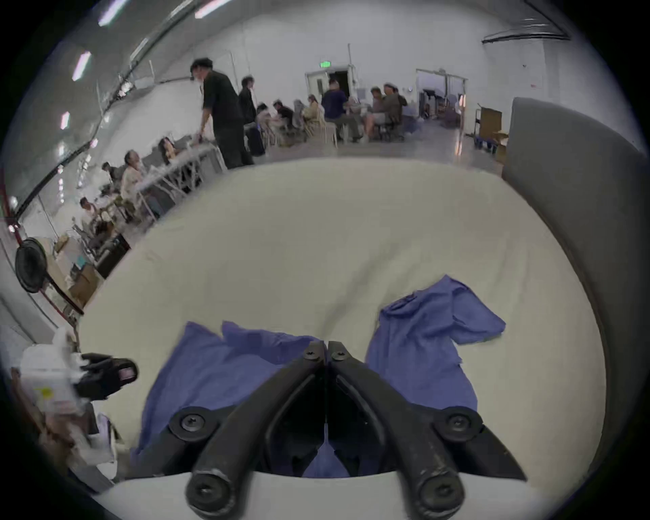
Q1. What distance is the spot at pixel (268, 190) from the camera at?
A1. Its depth is about 79.1 cm.

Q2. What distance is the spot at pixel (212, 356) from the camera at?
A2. Its depth is about 29.7 cm.

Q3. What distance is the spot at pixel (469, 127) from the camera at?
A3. Its depth is about 418.1 cm.

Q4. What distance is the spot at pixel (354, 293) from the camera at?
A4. Its depth is about 36.6 cm.

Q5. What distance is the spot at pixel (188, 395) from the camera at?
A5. Its depth is about 23.7 cm.

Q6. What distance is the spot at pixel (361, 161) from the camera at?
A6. Its depth is about 93.1 cm.

